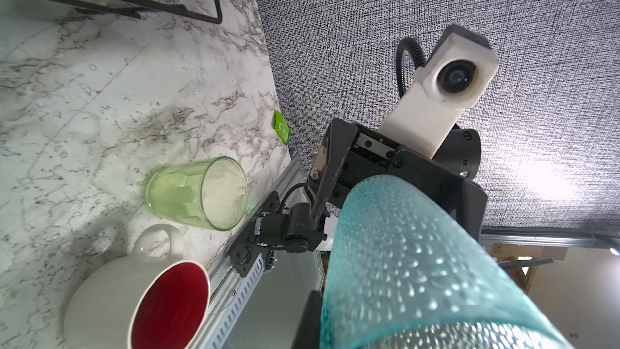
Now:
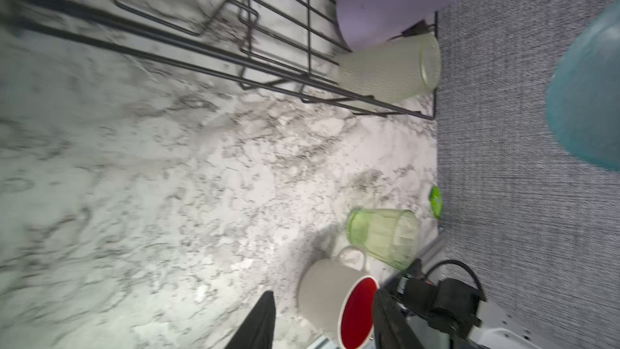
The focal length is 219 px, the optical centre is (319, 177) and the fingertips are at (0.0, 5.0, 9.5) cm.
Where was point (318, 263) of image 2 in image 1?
[90, 277]
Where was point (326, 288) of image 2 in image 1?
[106, 310]
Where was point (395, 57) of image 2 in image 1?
out of view
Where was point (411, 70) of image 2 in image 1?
out of view
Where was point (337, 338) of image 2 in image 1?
out of view
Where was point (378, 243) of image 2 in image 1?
[189, 211]
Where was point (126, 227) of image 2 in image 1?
out of view
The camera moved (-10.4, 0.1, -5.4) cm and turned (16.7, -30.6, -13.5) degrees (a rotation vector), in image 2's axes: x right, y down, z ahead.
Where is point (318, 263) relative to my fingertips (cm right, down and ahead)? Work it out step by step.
Same point in image 1: (90, 277)
Lens distortion: small
Without the rotation = (90, 277) rotated by (-16.7, 30.6, 13.5) degrees = (226, 281)
Shift in x = 226 − 318 = -92 px
Pixels from centre = 226 − 319 = -93 px
Depth = (focal length × move right − pixels from centre × move ahead) ÷ shift = (219 × (-10.4) − (-93) × (-5.4)) ÷ (-92) = (-2277.6 − 502.2) ÷ (-92) = -2779.8 ÷ (-92) = 30.2 cm
Right of the camera ≈ -0.2 cm
Down from the camera ≈ 11.1 cm
From the fingertips = (right, down, depth) − fingertips = (-0.2, 11.1, 30.2) − (0.0, 5.0, 9.5) = (-0.2, 6.1, 20.7) cm
Between the fingers? no
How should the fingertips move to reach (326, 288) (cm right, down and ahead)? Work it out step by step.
Same point in image 1: (106, 310)
Lens distortion: small
Without the rotation = (106, 310) rotated by (-16.7, 30.6, 13.5) degrees = (223, 314)
Shift in x = 223 − 326 = -103 px
Pixels from centre = 223 − 319 = -96 px
Depth = (focal length × move right − pixels from centre × move ahead) ÷ shift = (219 × (-10.4) − (-96) × (-5.4)) ÷ (-103) = (-2277.6 − 518.4) ÷ (-103) = -2796 ÷ (-103) = 27.1 cm
Right of the camera ≈ 0.9 cm
Down from the camera ≈ 12.9 cm
From the fingertips = (right, down, depth) − fingertips = (0.9, 12.9, 27.1) − (0.0, 5.0, 9.5) = (0.9, 7.9, 17.6) cm
Between the fingers? no
